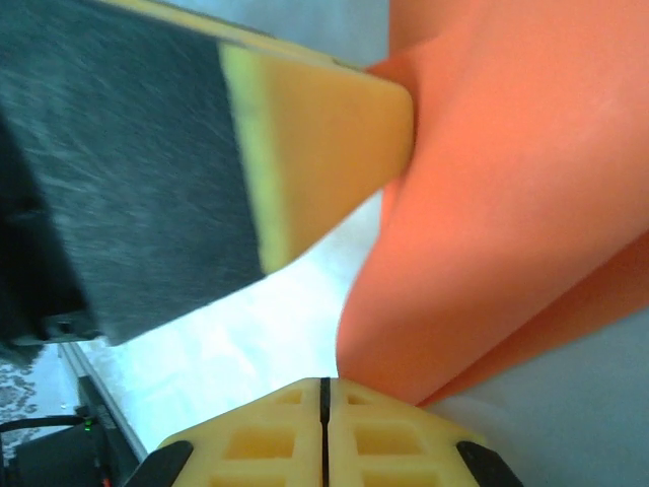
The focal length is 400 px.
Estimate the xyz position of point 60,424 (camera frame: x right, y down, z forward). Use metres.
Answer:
(-0.230, 0.154, 0.343)

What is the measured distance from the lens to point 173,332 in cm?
20.5

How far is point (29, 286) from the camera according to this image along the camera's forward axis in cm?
7.5

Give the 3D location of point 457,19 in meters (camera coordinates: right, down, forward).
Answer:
(0.024, -0.041, 0.071)

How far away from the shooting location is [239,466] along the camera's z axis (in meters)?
0.058

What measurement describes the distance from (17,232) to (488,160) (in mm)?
82

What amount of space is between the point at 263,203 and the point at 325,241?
49 millimetres

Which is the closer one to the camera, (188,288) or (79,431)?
(188,288)

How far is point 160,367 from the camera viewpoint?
0.742 ft

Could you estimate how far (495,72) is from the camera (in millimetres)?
64

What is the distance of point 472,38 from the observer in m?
0.069

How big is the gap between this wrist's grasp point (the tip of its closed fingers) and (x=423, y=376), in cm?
2.4

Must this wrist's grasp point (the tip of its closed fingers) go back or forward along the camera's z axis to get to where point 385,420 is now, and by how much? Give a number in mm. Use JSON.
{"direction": "back", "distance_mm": 23}

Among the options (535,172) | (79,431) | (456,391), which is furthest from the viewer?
(79,431)

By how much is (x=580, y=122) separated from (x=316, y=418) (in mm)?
63

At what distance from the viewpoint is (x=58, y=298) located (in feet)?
0.260

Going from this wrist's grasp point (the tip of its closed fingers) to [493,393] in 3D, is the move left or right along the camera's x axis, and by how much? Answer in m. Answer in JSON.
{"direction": "right", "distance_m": 0.031}

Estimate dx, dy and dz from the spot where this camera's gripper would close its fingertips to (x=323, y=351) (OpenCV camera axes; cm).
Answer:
(-0.1, -0.6, 1.9)

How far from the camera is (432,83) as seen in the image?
7.6cm

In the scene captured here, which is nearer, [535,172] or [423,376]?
[535,172]

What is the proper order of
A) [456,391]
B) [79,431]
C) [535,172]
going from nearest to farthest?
1. [535,172]
2. [456,391]
3. [79,431]

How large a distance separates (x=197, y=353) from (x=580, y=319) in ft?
0.529

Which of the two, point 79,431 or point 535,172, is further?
point 79,431

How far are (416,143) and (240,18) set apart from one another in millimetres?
84

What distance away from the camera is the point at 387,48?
85 mm

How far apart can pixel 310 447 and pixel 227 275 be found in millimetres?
30

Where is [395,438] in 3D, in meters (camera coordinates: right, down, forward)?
(0.013, 0.034, 0.071)
